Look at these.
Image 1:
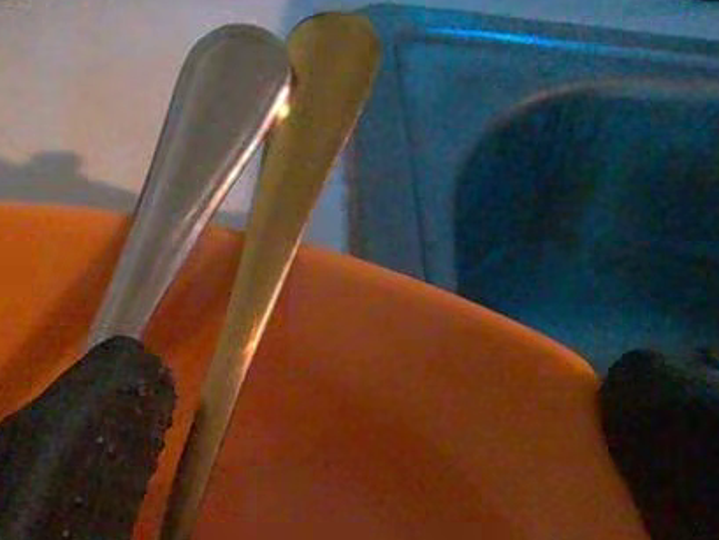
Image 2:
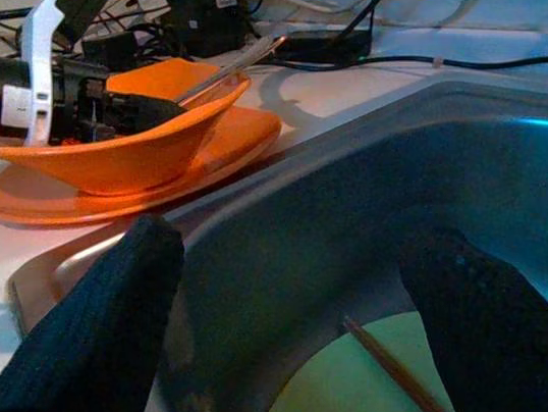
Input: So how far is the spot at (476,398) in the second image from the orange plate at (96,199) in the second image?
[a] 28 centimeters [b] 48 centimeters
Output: [a] 28 centimeters
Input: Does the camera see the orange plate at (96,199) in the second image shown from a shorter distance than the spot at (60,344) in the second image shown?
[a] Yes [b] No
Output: [b] No
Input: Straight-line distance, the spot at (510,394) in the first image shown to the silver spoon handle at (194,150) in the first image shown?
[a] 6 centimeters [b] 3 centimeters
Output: [a] 6 centimeters
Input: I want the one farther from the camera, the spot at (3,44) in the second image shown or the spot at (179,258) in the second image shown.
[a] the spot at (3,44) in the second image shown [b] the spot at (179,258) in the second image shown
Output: [a] the spot at (3,44) in the second image shown
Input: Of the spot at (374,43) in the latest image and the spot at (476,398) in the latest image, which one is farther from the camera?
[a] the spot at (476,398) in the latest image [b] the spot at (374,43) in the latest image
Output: [b] the spot at (374,43) in the latest image
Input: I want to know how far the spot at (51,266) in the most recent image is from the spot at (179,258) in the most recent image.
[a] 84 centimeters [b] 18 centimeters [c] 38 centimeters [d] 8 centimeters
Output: [b] 18 centimeters
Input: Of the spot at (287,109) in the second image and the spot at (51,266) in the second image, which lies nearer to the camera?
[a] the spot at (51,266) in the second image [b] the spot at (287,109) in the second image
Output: [a] the spot at (51,266) in the second image
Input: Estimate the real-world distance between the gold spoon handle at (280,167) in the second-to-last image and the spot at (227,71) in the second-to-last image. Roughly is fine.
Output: 2 centimeters
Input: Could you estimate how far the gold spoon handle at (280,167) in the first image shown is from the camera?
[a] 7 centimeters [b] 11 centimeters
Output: [b] 11 centimeters
